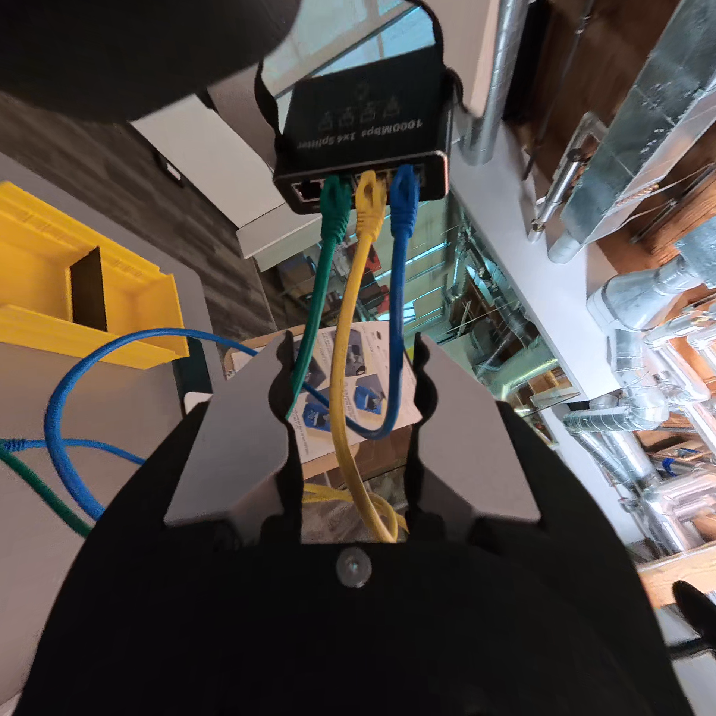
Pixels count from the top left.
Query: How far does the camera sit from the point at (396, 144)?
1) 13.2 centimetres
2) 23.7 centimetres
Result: 1
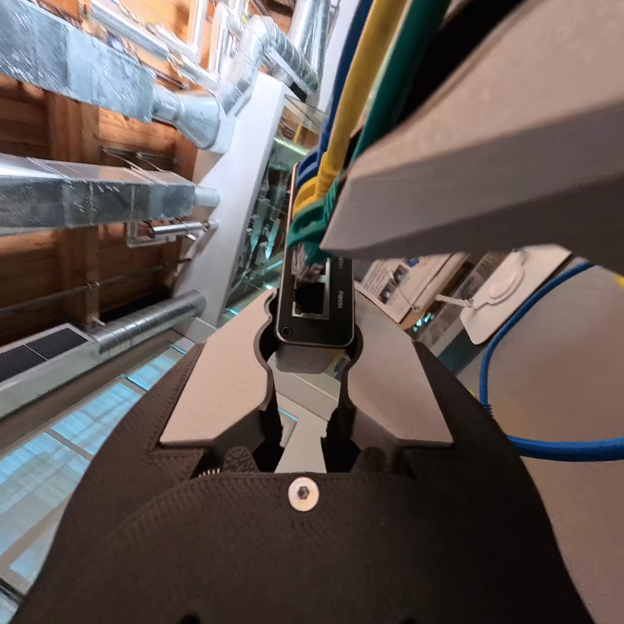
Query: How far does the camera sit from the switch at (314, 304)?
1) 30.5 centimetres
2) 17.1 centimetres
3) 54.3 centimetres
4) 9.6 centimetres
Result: 4
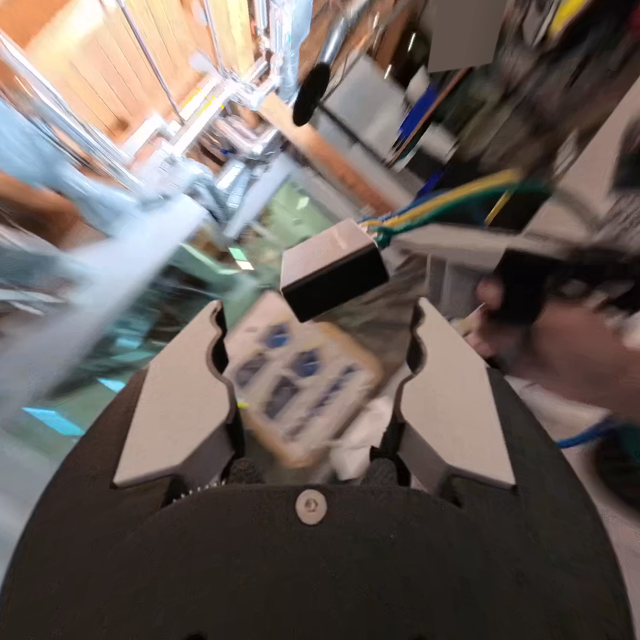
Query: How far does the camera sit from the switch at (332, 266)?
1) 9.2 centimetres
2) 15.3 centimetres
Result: 2
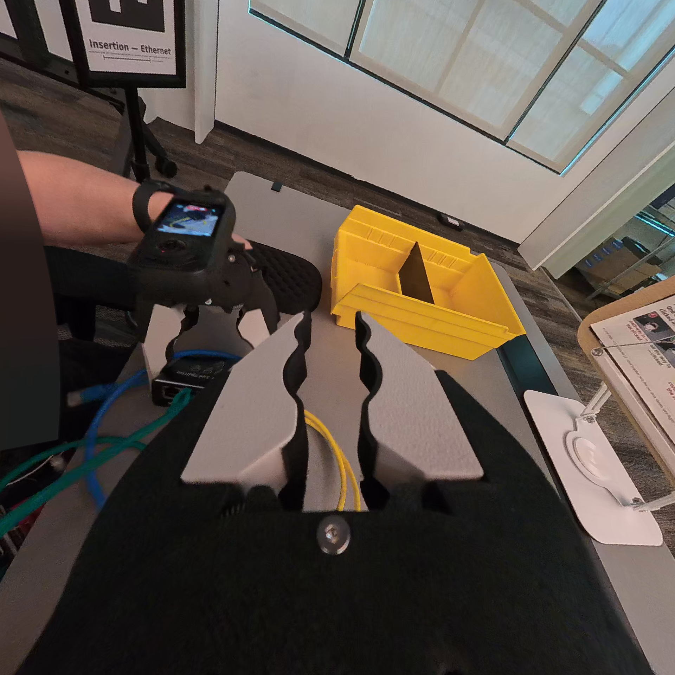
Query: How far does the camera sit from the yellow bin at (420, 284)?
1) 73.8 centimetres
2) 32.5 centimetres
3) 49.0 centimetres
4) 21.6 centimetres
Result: 3
